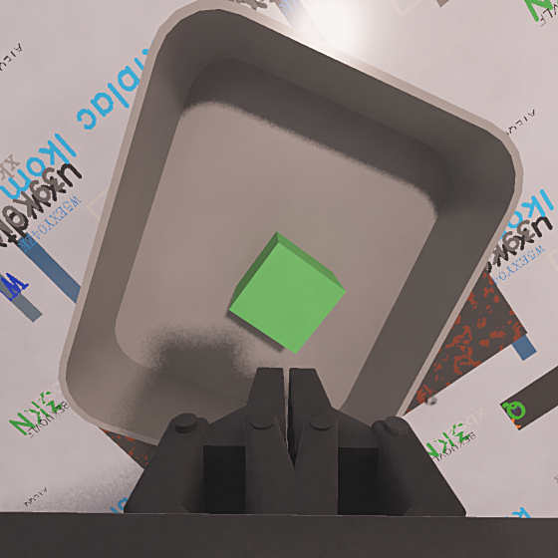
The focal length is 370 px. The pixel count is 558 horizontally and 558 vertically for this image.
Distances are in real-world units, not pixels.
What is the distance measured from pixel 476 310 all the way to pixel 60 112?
39.1 centimetres

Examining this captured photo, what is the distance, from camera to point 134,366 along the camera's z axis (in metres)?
0.336

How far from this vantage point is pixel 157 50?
0.671ft

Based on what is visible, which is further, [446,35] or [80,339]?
[446,35]

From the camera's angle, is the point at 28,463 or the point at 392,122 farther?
the point at 28,463

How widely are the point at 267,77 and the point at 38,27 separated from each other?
0.568 ft

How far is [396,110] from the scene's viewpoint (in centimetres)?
25.1

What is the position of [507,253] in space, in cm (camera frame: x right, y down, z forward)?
(20.4, -2.3, 33.2)

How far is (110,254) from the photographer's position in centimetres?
25.2

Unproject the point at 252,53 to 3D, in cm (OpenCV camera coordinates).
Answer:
(-1.8, -15.6, 25.7)

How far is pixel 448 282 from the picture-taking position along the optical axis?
265 mm

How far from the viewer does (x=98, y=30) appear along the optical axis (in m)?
0.279

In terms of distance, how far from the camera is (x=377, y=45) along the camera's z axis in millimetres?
287

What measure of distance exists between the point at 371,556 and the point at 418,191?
1.035ft

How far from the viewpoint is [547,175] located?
0.316 metres

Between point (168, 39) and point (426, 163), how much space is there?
8.31 inches

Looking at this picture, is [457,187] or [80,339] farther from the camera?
[457,187]
